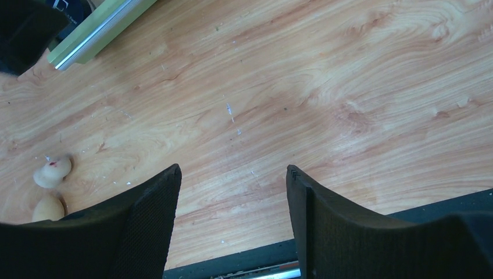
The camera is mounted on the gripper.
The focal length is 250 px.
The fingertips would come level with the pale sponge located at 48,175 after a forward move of 12 cm.
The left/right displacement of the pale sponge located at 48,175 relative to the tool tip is 29 cm to the left.
